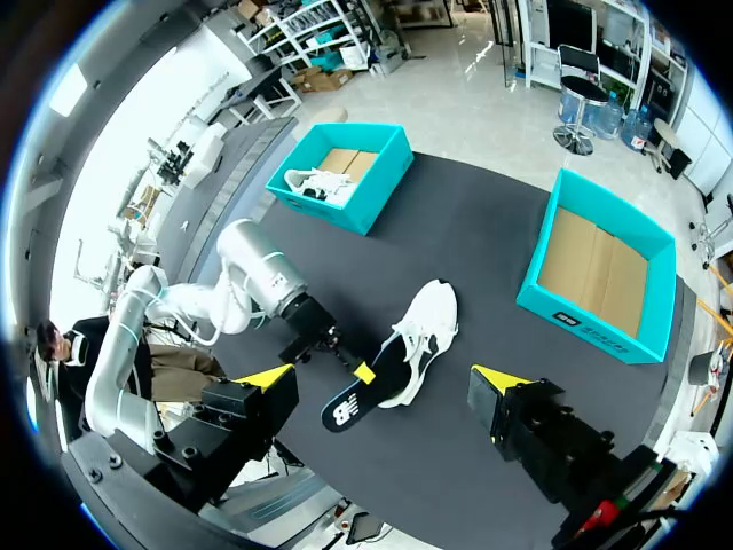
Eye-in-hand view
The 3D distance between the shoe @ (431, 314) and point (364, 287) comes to 205 mm.
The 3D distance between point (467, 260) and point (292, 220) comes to 589 mm.
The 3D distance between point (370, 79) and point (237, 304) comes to 3359 mm.
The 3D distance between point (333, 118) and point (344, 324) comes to 1558 mm.
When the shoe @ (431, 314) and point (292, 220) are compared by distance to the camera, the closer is the shoe @ (431, 314).
